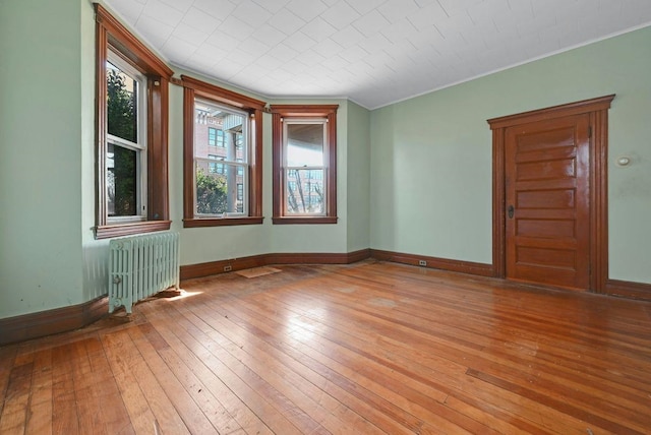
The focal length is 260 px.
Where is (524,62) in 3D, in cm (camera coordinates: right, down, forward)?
(256, -199, 339)

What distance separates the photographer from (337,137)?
459cm

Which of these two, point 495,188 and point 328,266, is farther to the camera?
point 328,266

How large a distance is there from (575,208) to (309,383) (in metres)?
3.62

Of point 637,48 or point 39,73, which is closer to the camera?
point 39,73

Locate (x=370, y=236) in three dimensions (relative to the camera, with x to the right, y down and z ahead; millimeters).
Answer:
(876, 364, 5102)

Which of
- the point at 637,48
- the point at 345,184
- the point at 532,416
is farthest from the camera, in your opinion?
the point at 345,184

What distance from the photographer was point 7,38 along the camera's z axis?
189cm

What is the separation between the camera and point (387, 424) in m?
1.18

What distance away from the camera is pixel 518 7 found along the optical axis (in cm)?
246

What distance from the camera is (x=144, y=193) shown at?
3.16 meters

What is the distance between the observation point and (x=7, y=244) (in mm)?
1913

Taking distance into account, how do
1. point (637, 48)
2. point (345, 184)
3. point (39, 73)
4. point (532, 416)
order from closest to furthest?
1. point (532, 416)
2. point (39, 73)
3. point (637, 48)
4. point (345, 184)

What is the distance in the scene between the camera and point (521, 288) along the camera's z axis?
129 inches

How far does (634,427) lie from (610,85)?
3.43 m

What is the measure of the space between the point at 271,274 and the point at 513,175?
11.9ft

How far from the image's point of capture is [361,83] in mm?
4031

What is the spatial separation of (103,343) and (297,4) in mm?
3215

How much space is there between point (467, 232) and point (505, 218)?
51 cm

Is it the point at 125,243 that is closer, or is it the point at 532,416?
the point at 532,416

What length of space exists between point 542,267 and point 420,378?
289 cm

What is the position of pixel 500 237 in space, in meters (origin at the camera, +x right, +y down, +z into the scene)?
(2.41, 0.27, 3.62)

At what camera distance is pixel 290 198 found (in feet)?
15.2
